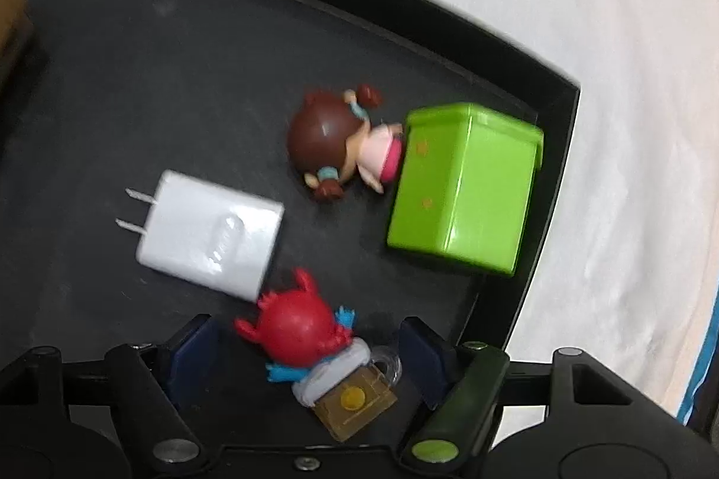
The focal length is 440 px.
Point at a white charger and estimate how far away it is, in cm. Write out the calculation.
Position in the image: (210, 235)
Edges: (146, 216), (270, 253)
Apparent size = √((270 - 146)² + (253 - 216)²) = 129 px
True size ≈ 4.7 cm
Distance = focal length × true size / apparent size = 440 × 4.7 / 129 = 16.0 cm
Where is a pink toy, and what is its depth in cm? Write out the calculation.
Position in the image: (298, 330)
Edges: (265, 293), (320, 360)
Apparent size = √((320 - 265)² + (360 - 293)²) = 87 px
True size ≈ 3.0 cm
Distance = focal length × true size / apparent size = 440 × 3.0 / 87 = 15.2 cm
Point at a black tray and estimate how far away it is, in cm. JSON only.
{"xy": [187, 34], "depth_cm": 18.8}
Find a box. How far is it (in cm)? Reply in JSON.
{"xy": [472, 159], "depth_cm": 13.6}
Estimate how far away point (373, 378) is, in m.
0.149
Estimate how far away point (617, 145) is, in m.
0.200
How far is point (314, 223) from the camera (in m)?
0.177
